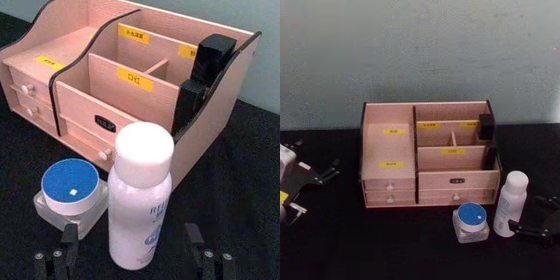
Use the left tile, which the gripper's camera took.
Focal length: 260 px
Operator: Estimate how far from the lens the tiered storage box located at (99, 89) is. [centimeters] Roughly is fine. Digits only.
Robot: 35
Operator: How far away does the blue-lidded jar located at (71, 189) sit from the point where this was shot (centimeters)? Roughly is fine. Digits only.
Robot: 24
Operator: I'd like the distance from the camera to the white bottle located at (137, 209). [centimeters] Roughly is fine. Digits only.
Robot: 17
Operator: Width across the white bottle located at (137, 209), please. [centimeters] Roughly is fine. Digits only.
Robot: 4
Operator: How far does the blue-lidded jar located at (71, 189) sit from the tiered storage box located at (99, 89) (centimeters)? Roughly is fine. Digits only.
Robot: 16
